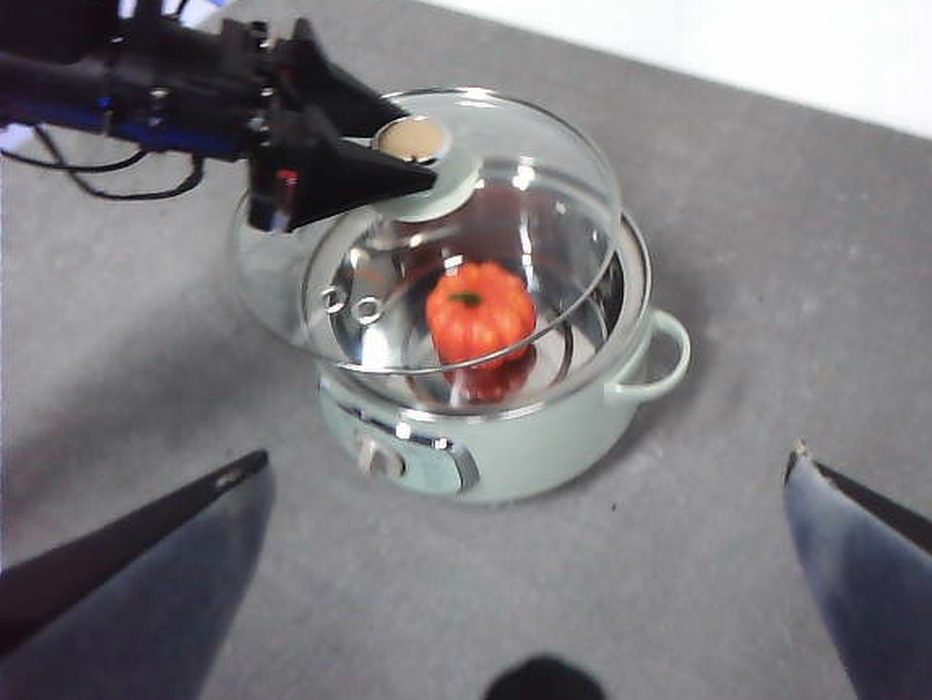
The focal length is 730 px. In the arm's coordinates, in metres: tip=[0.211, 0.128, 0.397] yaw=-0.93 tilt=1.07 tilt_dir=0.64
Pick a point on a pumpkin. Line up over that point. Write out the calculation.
Pumpkin: at (483, 311)
Spot straight below the gripper: below the picture
Error right in the picture ≈ -0.033 m
Error up in the picture ≈ 0.273 m
Picture right, in the arm's axes = (cos(yaw), sin(yaw)) = (cos(-0.93), sin(-0.93)) = (0.598, -0.802)
Picture up, in the arm's axes = (-sin(yaw), cos(yaw)) = (0.802, 0.598)
Move = error right · picture right + error up · picture up = -0.033 · (0.598, -0.802) + 0.273 · (0.802, 0.598) = (0.199, 0.190) m
New position = tip + move = (0.211, 0.128) + (0.199, 0.190) = (0.410, 0.318) m
Length of the move = √(0.199² + 0.190²) = 0.275 m
Lined up already (within 0.02 m)? 0.275 ≥ 0.02, so no
